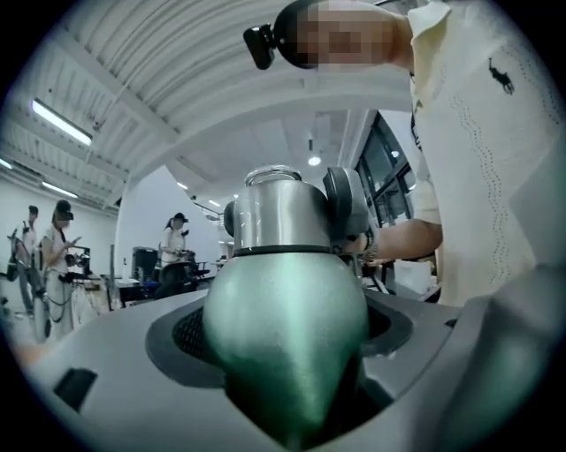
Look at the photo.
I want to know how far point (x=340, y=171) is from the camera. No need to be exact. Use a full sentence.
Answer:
Point (x=340, y=171) is at a depth of 7 cm.
